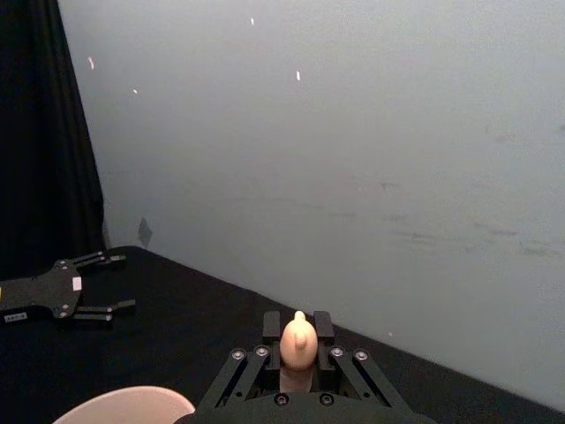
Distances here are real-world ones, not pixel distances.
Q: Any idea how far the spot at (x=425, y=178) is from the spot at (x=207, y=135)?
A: 38.5 centimeters
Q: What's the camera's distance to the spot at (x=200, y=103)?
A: 60.9 centimeters
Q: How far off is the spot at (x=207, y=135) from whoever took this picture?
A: 61.9 centimeters
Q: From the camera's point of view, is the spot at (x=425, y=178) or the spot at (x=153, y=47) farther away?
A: The spot at (x=153, y=47)
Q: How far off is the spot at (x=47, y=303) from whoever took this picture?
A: 34.9 centimeters
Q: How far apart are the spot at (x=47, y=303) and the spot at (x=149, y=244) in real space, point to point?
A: 50.3 centimeters
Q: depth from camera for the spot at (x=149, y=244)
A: 84.4 centimeters
